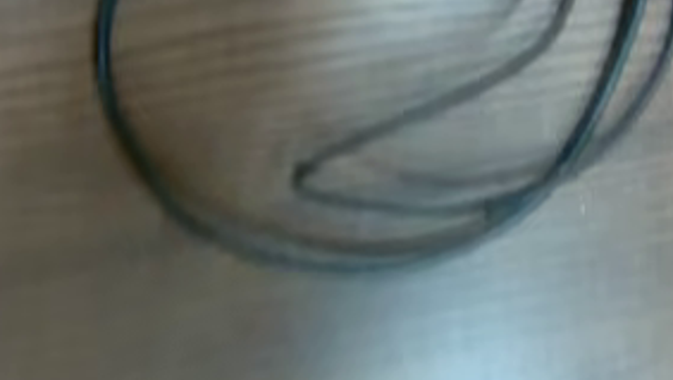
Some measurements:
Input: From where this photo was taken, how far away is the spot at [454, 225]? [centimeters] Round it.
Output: 26cm
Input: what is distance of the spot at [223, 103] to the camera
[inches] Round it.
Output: 10in
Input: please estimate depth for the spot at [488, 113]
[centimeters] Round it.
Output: 25cm
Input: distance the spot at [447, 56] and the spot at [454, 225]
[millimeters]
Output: 57mm
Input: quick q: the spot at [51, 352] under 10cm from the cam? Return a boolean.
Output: false
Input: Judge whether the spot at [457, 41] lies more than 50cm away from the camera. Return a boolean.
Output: false
